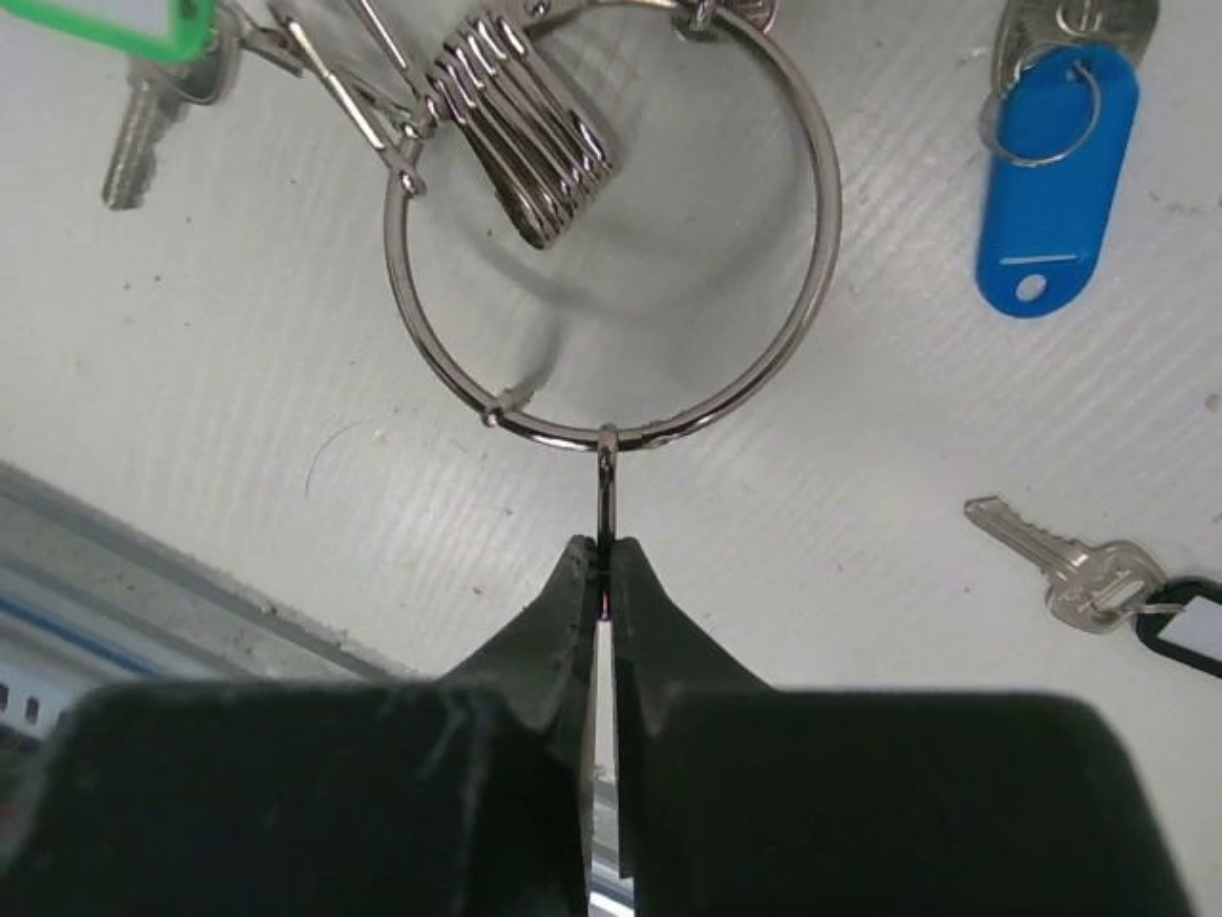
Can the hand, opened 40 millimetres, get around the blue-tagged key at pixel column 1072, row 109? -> yes
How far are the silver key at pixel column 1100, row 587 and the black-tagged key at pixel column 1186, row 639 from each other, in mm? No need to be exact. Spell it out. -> twenty-six millimetres
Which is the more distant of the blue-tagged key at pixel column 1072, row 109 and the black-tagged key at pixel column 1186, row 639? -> the black-tagged key
